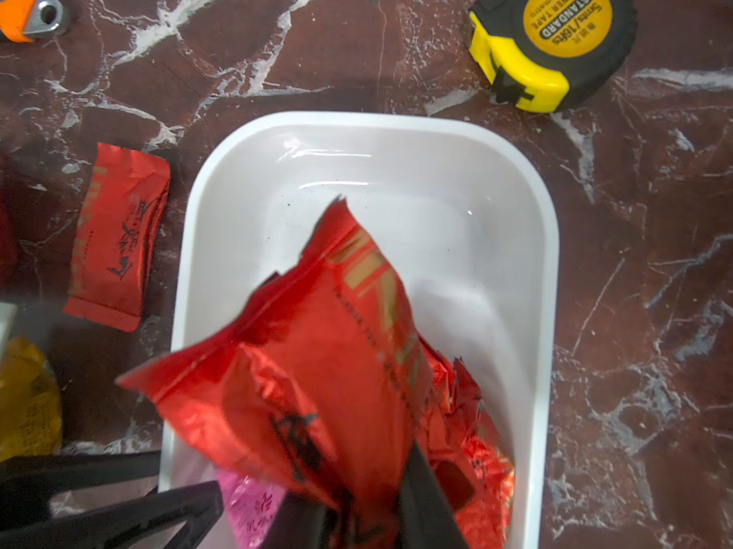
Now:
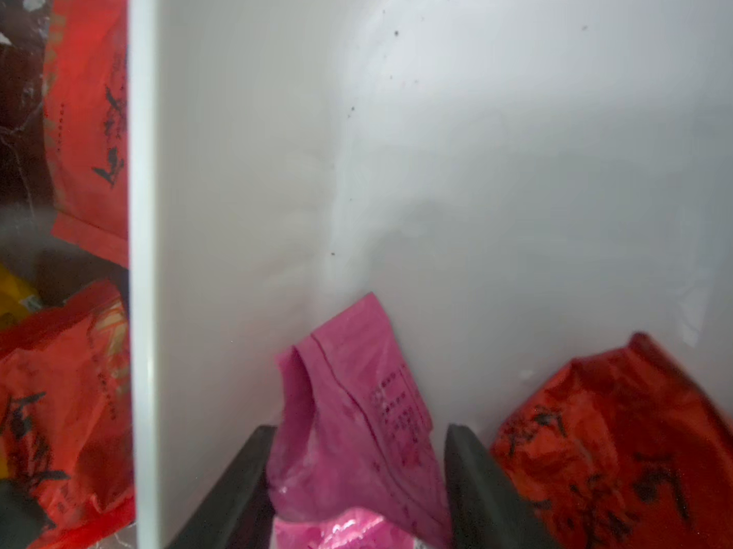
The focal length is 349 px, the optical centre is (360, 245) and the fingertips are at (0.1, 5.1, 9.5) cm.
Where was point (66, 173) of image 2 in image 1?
[86, 271]
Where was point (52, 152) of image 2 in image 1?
[78, 258]
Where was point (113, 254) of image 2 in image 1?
[114, 322]
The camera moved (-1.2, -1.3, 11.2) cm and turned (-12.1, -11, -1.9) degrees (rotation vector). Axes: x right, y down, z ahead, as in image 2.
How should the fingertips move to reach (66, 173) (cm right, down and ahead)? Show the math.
Match in image 1: (86, 271)
Lens distortion: small
Without the rotation = (86, 271) rotated by (12.1, 11, 1.9) degrees = (180, 191)
Parallax in x = 180 - 66 = 114 px
Pixels from centre = 180 - 360 = -180 px
Depth = (focal length * move right - pixels from centre * move ahead) / parallax = (349 * (-1.2) - (-180) * 11.2) / 114 = (-418.8 - (-2016)) / 114 = 1597.2 / 114 = 14.0 cm
Right of the camera ~ -11.8 cm
Down from the camera ~ -2.7 cm
From the fingertips = (right, down, depth) - fingertips = (-11.8, -2.7, 14.0) - (0.1, 5.1, 9.5) = (-11.9, -7.8, 4.5) cm
Between the fingers? no
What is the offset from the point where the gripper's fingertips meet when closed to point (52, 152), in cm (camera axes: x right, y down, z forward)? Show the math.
Match in image 1: (78, 258)
Lens distortion: small
Without the rotation = (78, 258) rotated by (12.1, 11, 1.9) degrees = (173, 179)
Parallax in x = 173 - 52 = 121 px
Pixels from centre = 173 - 360 = -187 px
Depth = (focal length * move right - pixels from centre * move ahead) / parallax = (349 * (-1.2) - (-187) * 11.2) / 121 = (-418.8 - (-2094.4)) / 121 = 1675.6 / 121 = 13.8 cm
Right of the camera ~ -12.2 cm
Down from the camera ~ -3.4 cm
From the fingertips = (right, down, depth) - fingertips = (-12.2, -3.4, 13.8) - (0.1, 5.1, 9.5) = (-12.3, -8.5, 4.3) cm
Between the fingers? no
